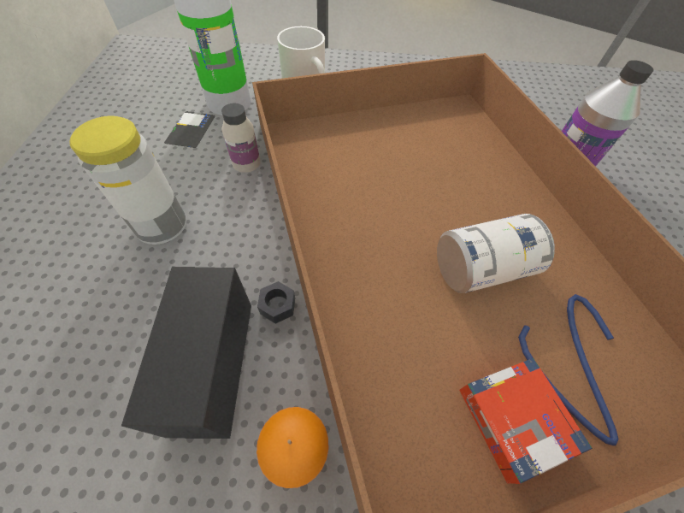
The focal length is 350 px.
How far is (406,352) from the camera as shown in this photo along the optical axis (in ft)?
1.24

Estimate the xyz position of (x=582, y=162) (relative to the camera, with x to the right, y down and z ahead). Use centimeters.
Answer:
(31.9, -12.4, 45.9)

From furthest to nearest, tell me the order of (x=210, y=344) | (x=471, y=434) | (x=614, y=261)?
(x=614, y=261) > (x=471, y=434) > (x=210, y=344)

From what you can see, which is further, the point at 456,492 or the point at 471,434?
the point at 471,434

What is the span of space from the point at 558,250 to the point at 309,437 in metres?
0.40

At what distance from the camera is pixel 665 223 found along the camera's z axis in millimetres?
498

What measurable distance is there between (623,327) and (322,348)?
1.180 ft

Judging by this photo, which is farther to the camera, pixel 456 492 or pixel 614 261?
pixel 614 261

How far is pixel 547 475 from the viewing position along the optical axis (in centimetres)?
32.1

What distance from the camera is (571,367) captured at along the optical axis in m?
0.38

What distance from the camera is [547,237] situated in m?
0.38

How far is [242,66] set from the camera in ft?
1.84

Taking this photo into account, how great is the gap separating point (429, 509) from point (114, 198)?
43.4cm

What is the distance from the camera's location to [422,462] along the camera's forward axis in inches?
12.71

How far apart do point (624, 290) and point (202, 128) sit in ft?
2.15

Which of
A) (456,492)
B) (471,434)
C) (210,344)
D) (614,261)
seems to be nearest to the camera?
(210,344)

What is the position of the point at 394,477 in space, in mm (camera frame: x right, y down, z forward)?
(48, 202, 316)

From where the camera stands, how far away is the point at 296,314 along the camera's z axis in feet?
1.32

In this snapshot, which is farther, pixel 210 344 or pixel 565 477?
pixel 565 477

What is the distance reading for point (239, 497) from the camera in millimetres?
306

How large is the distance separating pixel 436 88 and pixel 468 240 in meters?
0.38

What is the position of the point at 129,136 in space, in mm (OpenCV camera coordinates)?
(-208, -118, 339)

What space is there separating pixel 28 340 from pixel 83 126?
0.24 metres
